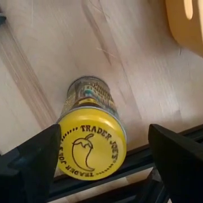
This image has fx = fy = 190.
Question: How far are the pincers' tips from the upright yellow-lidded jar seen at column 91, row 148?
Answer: 1.3 centimetres

